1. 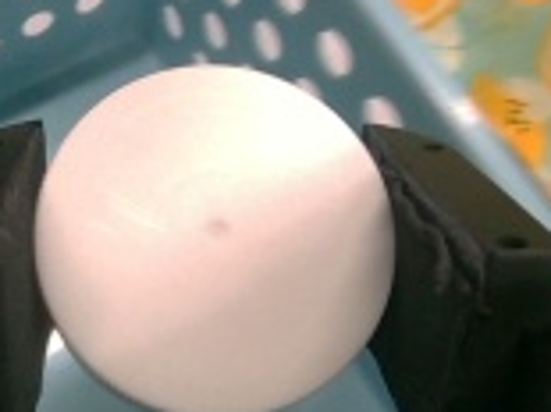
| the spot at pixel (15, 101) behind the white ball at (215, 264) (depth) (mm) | 122 |
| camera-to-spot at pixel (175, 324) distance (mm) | 77 |
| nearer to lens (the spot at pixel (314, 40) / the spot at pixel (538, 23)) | spot at pixel (314, 40) |
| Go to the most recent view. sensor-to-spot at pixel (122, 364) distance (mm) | 76 |
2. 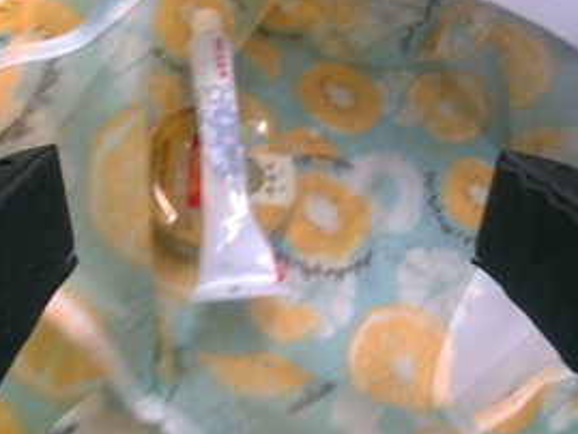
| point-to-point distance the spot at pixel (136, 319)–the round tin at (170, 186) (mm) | 64 |
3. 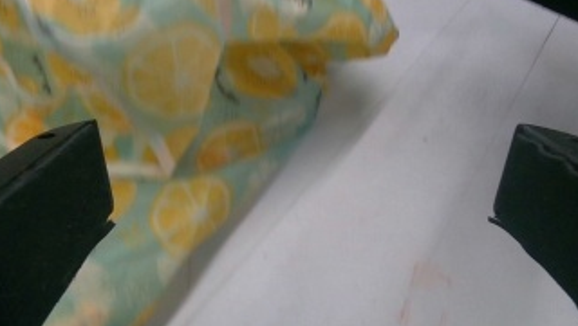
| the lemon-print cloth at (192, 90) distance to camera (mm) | 213 |
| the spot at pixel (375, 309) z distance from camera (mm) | 227 |
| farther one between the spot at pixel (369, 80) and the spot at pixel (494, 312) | spot at pixel (369, 80) |
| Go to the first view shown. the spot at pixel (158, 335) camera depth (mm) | 76 |
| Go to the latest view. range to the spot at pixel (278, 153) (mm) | 278 |
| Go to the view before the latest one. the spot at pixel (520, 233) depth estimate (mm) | 89 |
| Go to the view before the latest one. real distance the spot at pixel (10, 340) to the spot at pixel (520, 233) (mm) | 91 |
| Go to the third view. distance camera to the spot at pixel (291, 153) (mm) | 280 |
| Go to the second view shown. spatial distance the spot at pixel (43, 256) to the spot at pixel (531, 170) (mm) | 90 |
